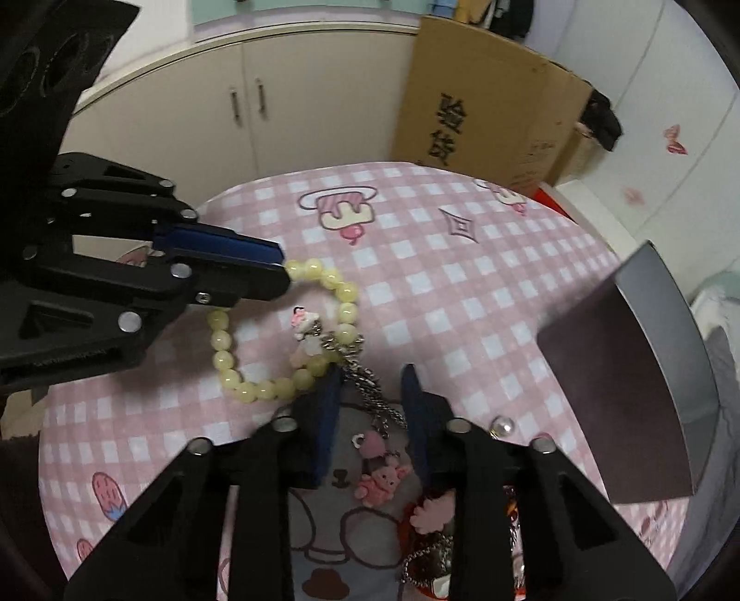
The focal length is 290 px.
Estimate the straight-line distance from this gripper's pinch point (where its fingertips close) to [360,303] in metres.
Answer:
0.038

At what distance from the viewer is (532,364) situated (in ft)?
0.454

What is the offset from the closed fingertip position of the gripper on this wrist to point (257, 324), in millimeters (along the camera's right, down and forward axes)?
(-55, -25, 3)

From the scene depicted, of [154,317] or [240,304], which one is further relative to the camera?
[240,304]

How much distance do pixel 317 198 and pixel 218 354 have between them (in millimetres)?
115

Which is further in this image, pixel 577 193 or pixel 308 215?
pixel 577 193

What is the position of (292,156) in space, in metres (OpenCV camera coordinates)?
(-0.236, -0.446, 0.784)

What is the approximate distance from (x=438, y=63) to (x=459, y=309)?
2.540 ft

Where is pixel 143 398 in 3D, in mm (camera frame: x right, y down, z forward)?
(-112, 48, 103)

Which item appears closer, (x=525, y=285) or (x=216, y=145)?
(x=525, y=285)

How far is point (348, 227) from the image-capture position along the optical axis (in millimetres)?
168

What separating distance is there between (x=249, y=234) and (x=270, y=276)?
0.204ft

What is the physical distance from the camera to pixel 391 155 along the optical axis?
3.108 ft

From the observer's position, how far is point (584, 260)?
0.615 ft

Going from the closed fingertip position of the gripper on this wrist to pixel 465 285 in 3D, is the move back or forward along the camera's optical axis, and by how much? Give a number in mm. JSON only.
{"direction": "forward", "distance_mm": 28}

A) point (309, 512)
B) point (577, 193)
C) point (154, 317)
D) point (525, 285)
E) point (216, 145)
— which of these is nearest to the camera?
point (154, 317)

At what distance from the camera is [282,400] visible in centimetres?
11.7

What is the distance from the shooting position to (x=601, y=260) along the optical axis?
193 mm

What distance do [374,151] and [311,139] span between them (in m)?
0.265

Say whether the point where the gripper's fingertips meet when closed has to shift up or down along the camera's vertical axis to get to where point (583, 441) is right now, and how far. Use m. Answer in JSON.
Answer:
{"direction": "down", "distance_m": 0.046}

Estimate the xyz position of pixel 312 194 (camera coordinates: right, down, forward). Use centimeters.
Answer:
(-3.7, -7.0, 17.8)

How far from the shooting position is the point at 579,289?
17.1cm

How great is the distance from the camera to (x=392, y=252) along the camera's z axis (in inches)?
6.39

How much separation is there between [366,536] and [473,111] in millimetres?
799

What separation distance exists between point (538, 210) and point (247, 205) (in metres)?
0.230

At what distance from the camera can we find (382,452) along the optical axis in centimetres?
11.1

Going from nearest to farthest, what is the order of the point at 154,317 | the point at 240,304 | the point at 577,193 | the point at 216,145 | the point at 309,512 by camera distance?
1. the point at 154,317
2. the point at 309,512
3. the point at 240,304
4. the point at 216,145
5. the point at 577,193
